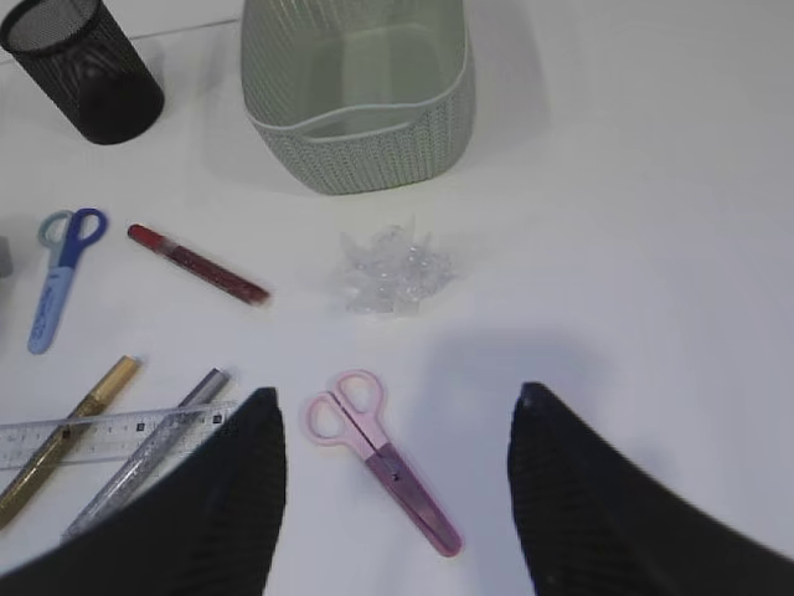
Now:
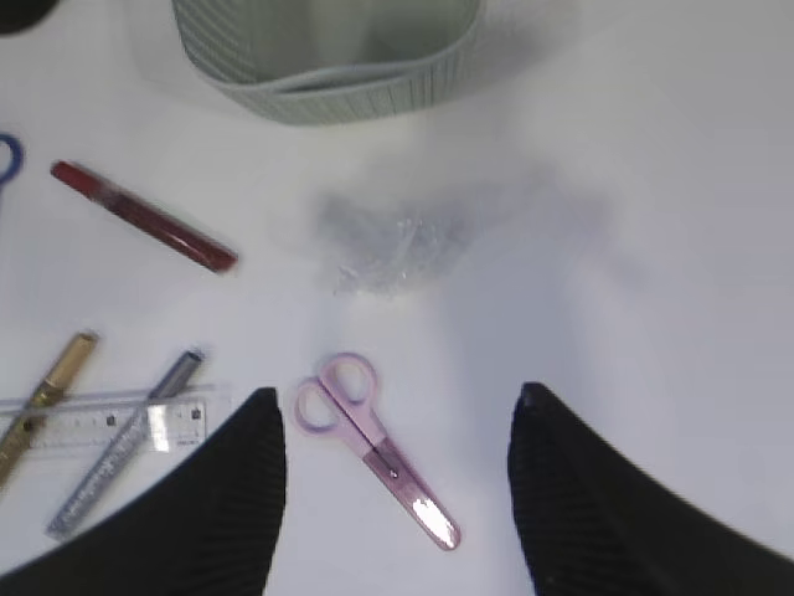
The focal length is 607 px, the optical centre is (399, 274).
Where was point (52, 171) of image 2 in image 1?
[129, 232]
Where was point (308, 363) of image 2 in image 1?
[323, 380]
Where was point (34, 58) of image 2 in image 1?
[129, 160]
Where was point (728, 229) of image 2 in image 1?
[694, 256]
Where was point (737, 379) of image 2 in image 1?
[720, 382]
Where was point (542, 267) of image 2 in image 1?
[531, 292]
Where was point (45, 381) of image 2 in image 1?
[90, 394]
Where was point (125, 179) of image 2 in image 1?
[186, 238]
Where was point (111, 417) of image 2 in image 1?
[140, 424]
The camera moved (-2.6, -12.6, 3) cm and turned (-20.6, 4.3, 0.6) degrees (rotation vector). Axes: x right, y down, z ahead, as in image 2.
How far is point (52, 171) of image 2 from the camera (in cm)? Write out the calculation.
Same point in image 1: (129, 232)
Lens distortion: small
With the camera's turn undone = (129, 232) rotated by (20.6, -4.3, -0.6) degrees = (40, -7)
Shift in y = -7 - 171 = -178 px
Pixels from centre = -7 - 274 = -281 px
Depth = (focal length × move down - pixels from centre × move ahead) / shift = (607 × (-12.6) - (-281) × 3) / (-178) = (-7648.2 - (-843)) / (-178) = -6805.2 / (-178) = 38.2 cm
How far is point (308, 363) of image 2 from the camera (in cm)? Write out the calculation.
Same point in image 1: (323, 380)
Lens distortion: small
With the camera's turn undone = (323, 380) rotated by (20.6, -4.3, -0.6) degrees = (275, 160)
Shift in y = 160 - 363 = -203 px
Pixels from centre = 160 - 274 = -114 px
Depth = (focal length × move down - pixels from centre × move ahead) / shift = (607 × (-12.6) - (-114) × 3) / (-203) = (-7648.2 - (-342)) / (-203) = -7306.2 / (-203) = 36.0 cm
